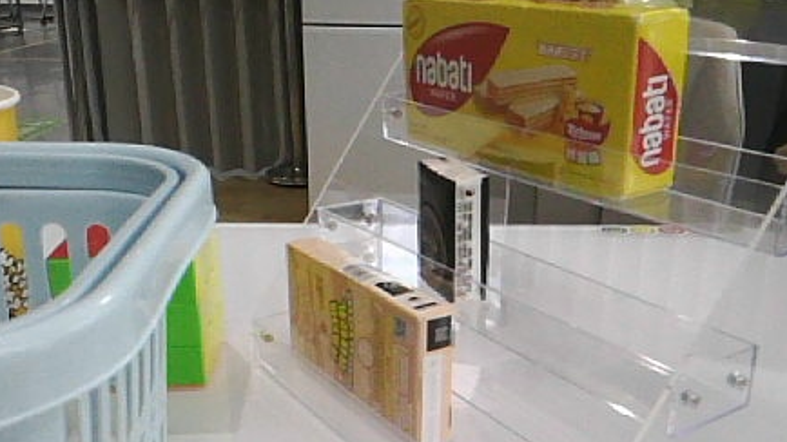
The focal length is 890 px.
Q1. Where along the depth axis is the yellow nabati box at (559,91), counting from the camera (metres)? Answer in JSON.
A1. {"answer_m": 0.472}

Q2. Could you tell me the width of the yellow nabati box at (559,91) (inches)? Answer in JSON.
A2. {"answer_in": 3.7}

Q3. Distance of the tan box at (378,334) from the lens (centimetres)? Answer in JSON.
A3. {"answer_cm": 50.7}

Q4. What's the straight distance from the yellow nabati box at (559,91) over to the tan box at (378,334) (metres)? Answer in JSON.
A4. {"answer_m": 0.164}

